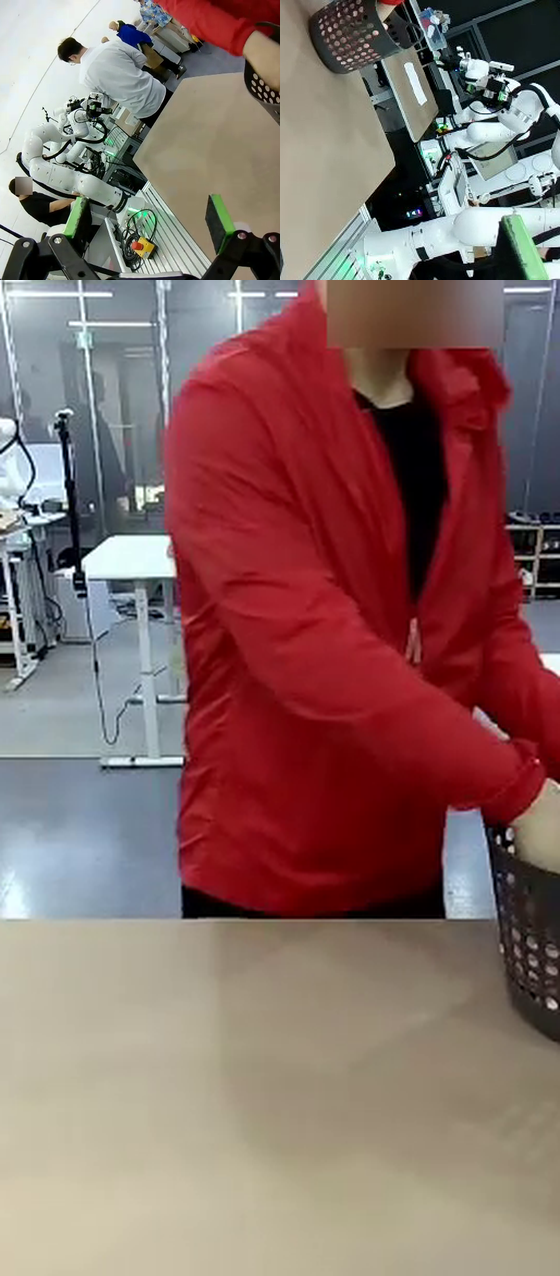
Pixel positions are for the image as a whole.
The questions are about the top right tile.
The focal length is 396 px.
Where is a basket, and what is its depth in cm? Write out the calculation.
Position in the image: (351, 35)
Opposite edges: (336, 0), (372, 62)
Size in the image = sqrt((372 - 336)**2 + (62 - 0)**2) = 72 px
Physical size ~ 18.3 cm
Distance from the camera = focal length * physical size / size in the image = 396 * 18.3 / 72 = 100.7 cm
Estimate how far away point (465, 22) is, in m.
4.784
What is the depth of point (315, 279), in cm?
86.8
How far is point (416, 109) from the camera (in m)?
2.349
